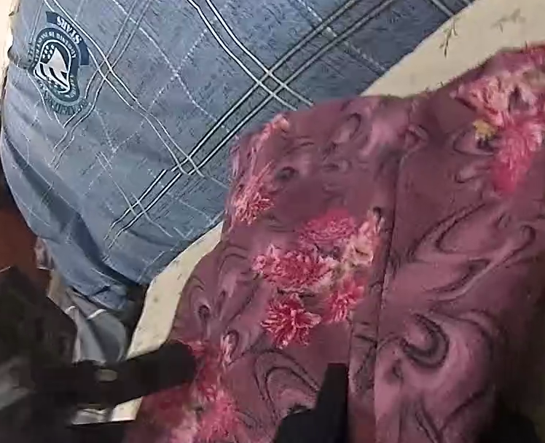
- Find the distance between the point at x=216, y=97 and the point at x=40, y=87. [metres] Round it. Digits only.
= 0.31
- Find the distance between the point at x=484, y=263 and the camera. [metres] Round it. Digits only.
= 0.10
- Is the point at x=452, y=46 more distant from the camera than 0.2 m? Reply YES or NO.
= YES
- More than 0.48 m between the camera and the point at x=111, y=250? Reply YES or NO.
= YES
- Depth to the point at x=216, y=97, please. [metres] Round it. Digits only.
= 0.40
